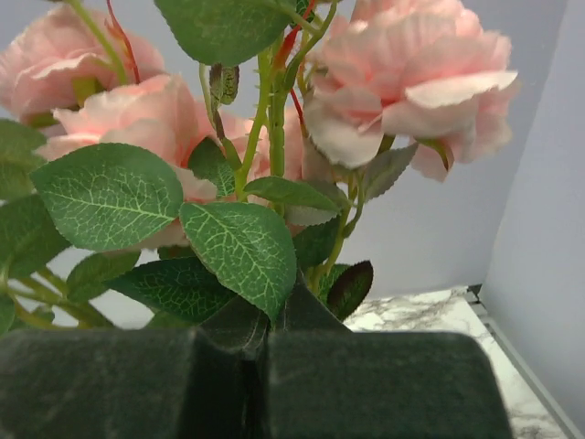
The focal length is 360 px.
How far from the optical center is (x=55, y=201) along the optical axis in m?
0.09

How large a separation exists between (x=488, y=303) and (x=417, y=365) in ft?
2.22

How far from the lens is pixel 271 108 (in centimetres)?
12.5

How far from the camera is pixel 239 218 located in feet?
0.32

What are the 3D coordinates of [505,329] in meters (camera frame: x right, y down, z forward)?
(0.328, 0.168, 0.552)

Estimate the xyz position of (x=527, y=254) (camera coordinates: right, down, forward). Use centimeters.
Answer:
(33.1, 4.7, 50.6)

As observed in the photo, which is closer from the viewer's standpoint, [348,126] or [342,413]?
[342,413]

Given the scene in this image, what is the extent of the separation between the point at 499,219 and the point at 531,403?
0.840ft

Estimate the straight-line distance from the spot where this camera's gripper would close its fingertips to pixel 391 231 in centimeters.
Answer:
42.1

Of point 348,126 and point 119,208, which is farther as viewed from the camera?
point 348,126

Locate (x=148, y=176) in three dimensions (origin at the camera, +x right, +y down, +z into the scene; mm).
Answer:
(-40, -12, 97)

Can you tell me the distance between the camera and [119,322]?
1.859 feet

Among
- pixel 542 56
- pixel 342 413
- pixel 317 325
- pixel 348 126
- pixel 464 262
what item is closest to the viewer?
pixel 342 413

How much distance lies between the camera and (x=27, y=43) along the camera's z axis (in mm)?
141

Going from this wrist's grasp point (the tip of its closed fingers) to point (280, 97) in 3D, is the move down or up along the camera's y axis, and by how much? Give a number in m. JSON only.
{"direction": "up", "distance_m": 0.062}

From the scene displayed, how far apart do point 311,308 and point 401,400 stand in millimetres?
63

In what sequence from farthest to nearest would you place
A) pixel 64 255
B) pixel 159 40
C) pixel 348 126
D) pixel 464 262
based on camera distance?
pixel 464 262
pixel 64 255
pixel 159 40
pixel 348 126

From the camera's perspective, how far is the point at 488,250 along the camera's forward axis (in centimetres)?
58.5

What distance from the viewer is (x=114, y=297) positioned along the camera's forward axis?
543 millimetres

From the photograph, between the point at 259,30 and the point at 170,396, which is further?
the point at 259,30

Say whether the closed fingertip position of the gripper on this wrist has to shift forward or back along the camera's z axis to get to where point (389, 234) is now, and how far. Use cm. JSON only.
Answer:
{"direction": "forward", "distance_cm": 39.5}

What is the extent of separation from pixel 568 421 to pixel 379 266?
0.30 metres

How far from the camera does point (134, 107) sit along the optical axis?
116mm

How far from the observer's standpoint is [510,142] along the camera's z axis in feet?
1.57

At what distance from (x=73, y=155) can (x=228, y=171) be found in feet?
0.17

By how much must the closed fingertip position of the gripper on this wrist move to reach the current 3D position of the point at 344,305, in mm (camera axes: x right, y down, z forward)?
(37, 33, 75)

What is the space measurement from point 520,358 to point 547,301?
9.5 centimetres
